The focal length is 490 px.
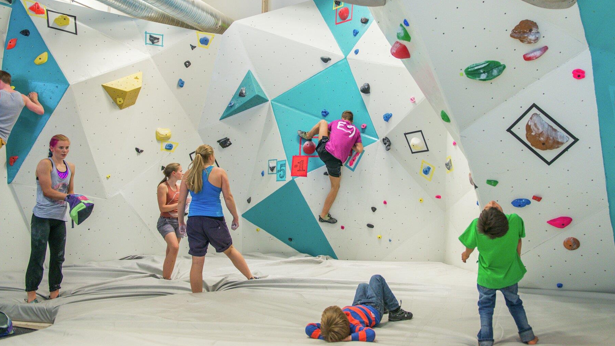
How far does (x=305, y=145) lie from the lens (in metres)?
6.16

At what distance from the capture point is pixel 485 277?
2772 millimetres

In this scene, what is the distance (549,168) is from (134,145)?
4565mm

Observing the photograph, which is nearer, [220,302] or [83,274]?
[220,302]

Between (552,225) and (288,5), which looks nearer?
(552,225)

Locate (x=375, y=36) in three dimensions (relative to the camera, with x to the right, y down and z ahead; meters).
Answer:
(0.82, -1.65, 5.92)

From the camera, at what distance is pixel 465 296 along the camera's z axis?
3.87 m

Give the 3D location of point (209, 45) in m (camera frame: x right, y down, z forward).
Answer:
(-1.27, -1.65, 6.36)

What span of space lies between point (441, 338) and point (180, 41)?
16.3ft

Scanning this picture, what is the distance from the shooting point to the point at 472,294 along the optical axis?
3950 millimetres

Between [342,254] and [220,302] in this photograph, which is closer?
[220,302]

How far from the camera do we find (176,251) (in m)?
4.60

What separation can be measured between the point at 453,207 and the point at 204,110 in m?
3.35

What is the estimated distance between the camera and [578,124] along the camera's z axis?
10.2 feet

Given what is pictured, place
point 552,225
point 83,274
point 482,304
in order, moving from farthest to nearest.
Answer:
point 83,274
point 552,225
point 482,304

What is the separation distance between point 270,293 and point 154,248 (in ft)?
8.74

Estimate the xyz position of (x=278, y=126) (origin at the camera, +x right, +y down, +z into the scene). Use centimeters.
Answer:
(-38, -60, 633)

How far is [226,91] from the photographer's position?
6371 millimetres

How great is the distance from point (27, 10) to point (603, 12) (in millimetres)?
5230

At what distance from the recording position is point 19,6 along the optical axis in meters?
5.08

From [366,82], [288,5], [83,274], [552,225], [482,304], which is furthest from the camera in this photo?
[288,5]

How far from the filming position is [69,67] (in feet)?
17.6

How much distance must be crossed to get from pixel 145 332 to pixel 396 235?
3608mm
